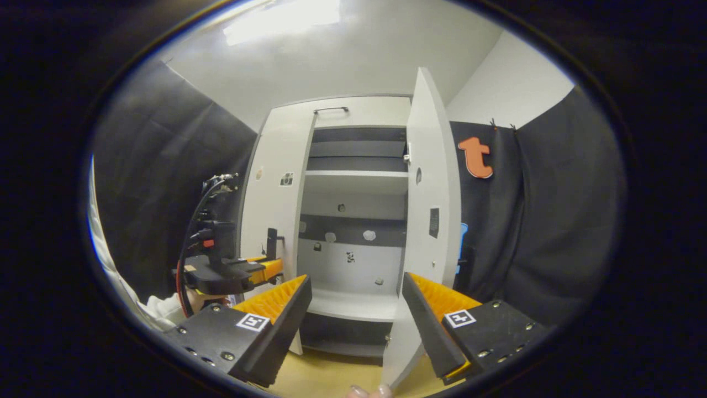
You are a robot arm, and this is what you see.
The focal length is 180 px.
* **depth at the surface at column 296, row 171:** 41.3 centimetres.
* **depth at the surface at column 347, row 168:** 70.3 centimetres.
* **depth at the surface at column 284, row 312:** 8.2 centimetres.
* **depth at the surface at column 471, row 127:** 66.7 centimetres.
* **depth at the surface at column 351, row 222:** 67.3 centimetres.
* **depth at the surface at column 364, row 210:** 67.3 centimetres.
